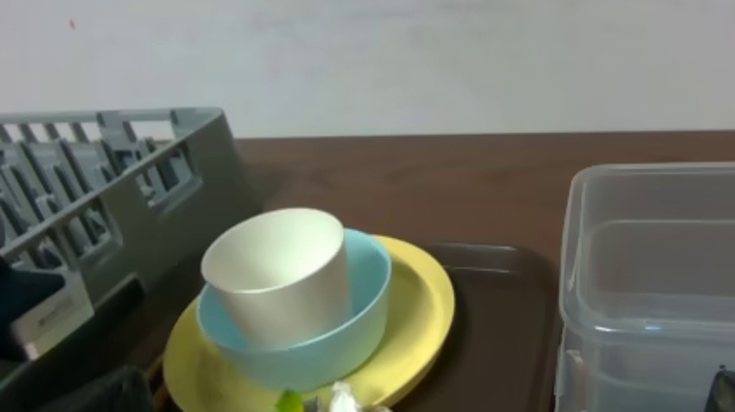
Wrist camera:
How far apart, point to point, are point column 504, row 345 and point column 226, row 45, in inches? 19.8 in
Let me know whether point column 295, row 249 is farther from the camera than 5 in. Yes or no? Yes
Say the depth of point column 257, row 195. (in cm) 58.1 cm
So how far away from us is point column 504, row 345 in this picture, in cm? 32.9 cm
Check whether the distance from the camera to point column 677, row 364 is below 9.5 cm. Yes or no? No
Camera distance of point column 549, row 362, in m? 0.309 m
